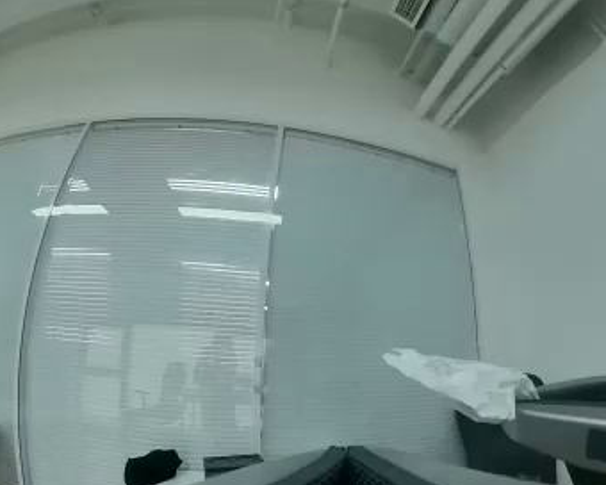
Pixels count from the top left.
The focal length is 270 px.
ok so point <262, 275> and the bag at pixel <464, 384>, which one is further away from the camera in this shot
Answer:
point <262, 275>
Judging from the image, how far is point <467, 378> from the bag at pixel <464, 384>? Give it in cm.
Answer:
0.5cm
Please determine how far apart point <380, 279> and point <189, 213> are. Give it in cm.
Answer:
91.7cm
